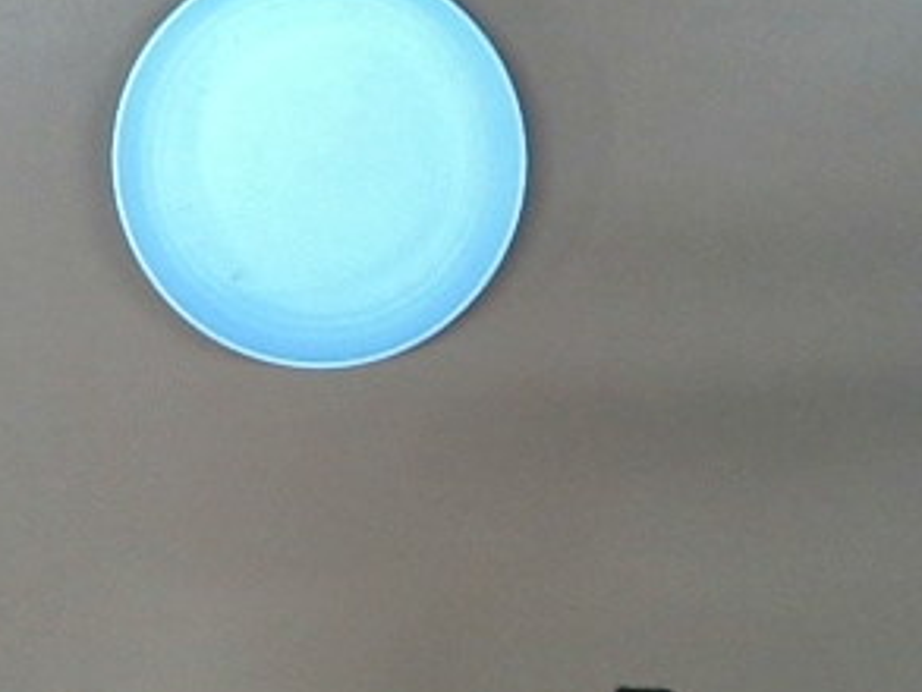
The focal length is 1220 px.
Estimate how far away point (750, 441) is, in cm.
63.2
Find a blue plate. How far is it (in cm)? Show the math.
Pixel: (322, 143)
Opposite edges: (114, 160), (523, 160)
Size in pixels = 523 - 114 = 409 px
Actual size ≈ 20.0 cm
Distance = focal length × actual size / size in pixels = 1220 × 20.0 / 409 = 59.7 cm
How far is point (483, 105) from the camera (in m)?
0.59
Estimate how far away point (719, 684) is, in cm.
65.6
